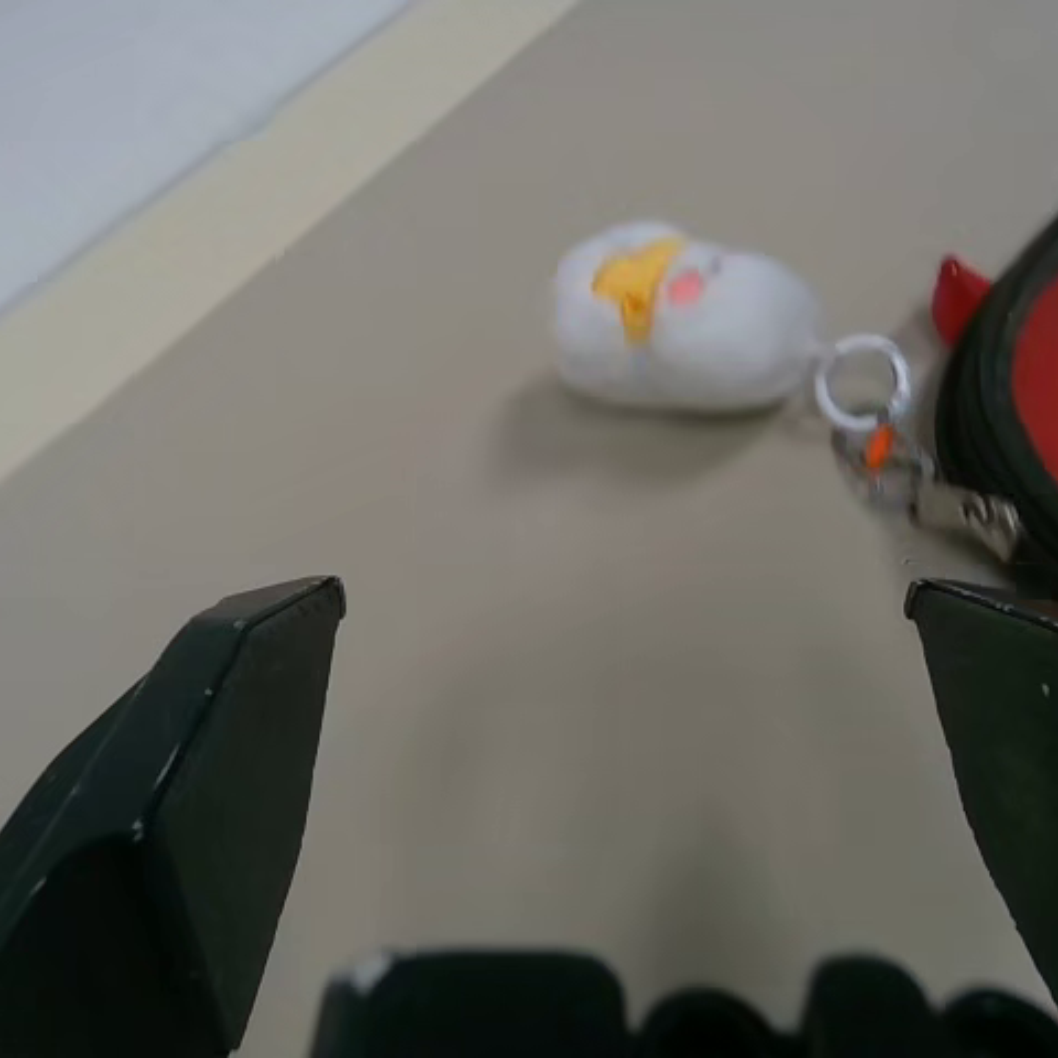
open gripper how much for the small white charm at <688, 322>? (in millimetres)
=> 39 mm
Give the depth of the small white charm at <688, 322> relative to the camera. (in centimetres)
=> 18.7 cm
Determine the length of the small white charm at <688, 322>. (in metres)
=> 0.061 m
